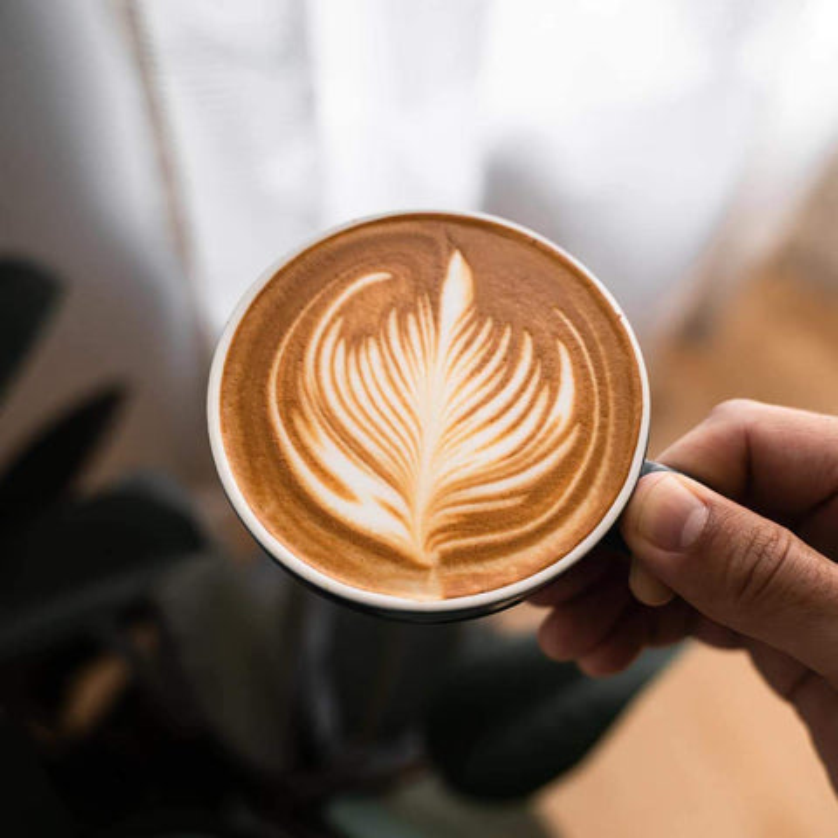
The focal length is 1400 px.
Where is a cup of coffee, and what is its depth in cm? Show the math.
Position in the image: (428, 414)
Edge pixels: (208, 414), (648, 411)
Span in pixels = √((648 - 208)² + (414 - 411)²) = 440 px
Physical span ≈ 9.5 cm
Depth = focal length × physical span / span in pixels = 1400 × 9.5 / 440 = 30.2 cm
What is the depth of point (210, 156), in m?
0.417
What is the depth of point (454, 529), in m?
0.295
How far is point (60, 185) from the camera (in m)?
0.441
